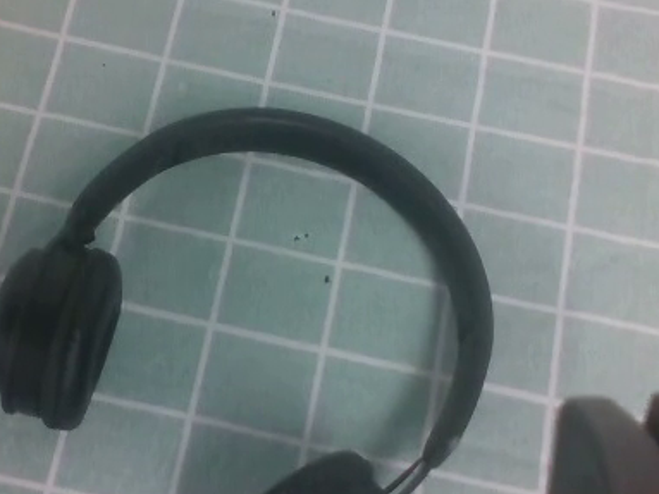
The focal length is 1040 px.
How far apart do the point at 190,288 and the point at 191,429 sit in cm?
6.3

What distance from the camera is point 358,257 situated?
0.47m

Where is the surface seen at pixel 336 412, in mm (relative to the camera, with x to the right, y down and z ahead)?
(3, 69, 435)

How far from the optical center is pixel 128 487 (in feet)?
1.35

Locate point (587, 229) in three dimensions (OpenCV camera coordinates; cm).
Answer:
(11.6, -0.8, 48.5)

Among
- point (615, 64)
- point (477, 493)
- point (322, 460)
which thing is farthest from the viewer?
point (615, 64)

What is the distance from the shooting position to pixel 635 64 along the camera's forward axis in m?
0.53

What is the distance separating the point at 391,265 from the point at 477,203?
0.170 ft

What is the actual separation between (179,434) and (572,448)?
0.33m

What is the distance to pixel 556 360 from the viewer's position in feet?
1.50

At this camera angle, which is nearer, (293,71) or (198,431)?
(198,431)

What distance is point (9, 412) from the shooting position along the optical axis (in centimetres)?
38.8

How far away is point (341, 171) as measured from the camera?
0.48m

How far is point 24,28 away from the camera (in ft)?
1.60

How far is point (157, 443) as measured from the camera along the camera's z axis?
420 millimetres

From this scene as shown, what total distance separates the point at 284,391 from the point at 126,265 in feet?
0.29

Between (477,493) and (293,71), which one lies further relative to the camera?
(293,71)

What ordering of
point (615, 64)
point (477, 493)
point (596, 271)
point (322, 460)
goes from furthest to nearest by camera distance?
point (615, 64), point (596, 271), point (477, 493), point (322, 460)

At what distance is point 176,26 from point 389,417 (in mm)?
213

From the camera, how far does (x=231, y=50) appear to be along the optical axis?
49.9cm

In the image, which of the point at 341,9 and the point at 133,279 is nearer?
the point at 133,279

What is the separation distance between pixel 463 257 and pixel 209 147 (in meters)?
0.12

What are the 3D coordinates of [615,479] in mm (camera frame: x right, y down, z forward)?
(25, 21, 96)
